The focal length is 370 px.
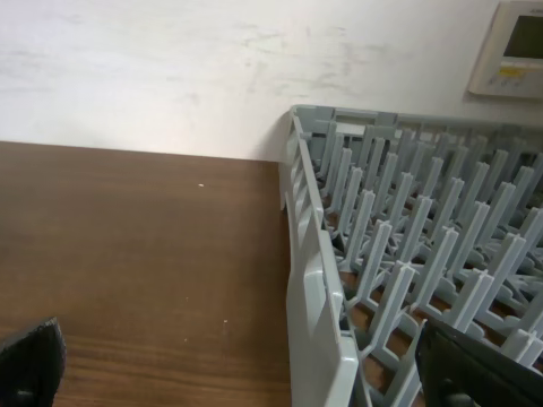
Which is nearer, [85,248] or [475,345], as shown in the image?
[475,345]

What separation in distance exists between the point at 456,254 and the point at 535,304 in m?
0.122

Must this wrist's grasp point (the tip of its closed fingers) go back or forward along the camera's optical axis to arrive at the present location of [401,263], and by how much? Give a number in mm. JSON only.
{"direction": "forward", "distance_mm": 166}

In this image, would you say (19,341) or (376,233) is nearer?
(19,341)

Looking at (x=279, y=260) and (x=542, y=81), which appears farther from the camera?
(x=542, y=81)

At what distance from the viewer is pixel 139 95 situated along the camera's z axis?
562 millimetres

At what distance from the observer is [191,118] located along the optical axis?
0.587 metres

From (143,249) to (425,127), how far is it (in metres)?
0.473

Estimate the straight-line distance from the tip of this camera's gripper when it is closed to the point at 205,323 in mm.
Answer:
237

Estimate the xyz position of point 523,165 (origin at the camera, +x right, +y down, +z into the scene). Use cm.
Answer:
(38.0, -5.8, 59.4)

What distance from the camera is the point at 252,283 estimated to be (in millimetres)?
368

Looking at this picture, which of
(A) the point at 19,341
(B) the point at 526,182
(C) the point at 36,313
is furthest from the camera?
(B) the point at 526,182

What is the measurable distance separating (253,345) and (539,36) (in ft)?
1.959

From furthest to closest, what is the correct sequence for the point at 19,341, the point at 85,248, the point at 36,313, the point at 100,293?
the point at 85,248 > the point at 100,293 > the point at 36,313 > the point at 19,341

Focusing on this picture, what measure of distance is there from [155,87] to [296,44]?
22.5 cm

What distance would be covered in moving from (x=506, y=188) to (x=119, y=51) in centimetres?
54.5

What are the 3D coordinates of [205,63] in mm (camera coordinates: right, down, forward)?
(-101, -212, 548)

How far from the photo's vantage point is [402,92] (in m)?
0.594

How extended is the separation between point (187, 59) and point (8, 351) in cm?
54.0

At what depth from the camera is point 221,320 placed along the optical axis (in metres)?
0.321

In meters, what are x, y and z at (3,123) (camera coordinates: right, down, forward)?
(-0.447, -0.133, 0.567)

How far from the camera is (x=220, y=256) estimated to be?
397mm

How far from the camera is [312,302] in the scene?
0.264 meters

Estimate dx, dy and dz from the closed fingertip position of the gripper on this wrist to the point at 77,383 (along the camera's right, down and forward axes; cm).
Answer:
(-13.0, 9.6, 15.6)

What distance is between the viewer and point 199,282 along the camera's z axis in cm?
35.9

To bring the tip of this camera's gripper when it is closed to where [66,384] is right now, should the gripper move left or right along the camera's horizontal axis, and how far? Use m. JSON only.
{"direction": "left", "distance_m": 0.138}

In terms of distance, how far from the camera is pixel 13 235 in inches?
14.91
